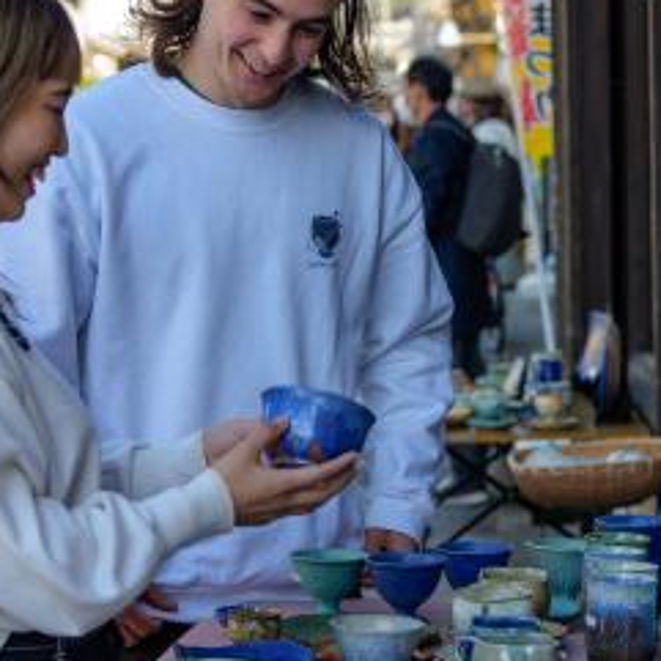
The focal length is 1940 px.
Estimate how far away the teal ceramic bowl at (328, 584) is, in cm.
302.1
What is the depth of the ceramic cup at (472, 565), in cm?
312.9
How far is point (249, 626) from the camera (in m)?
2.852
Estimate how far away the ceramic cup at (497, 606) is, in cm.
286.1
